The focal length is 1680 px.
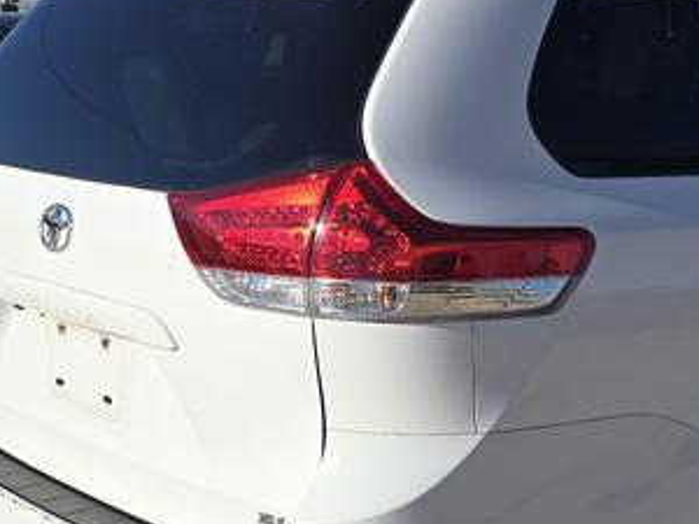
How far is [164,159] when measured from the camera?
3.18 m

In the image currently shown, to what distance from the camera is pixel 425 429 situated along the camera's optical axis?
2791 mm

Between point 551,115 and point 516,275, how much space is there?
0.34 meters

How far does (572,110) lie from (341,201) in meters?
0.48

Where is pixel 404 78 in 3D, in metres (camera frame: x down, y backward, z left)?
(-0.31, -2.90, -0.10)

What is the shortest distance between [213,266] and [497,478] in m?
0.61

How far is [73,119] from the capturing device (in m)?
3.52

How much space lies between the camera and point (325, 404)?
9.35 ft

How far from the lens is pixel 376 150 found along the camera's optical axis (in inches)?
112

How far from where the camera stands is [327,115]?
2.92 m

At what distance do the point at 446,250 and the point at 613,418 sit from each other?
1.43ft

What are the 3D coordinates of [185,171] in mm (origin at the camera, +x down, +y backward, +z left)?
(-161, -3105, 287)

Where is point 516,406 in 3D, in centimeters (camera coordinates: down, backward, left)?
(24, -282, -28)

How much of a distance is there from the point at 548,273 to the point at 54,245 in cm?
106

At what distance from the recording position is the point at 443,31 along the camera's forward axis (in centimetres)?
293

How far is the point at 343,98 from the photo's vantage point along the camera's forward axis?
2921mm

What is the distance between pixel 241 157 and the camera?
302 centimetres

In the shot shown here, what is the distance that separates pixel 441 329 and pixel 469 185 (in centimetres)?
26
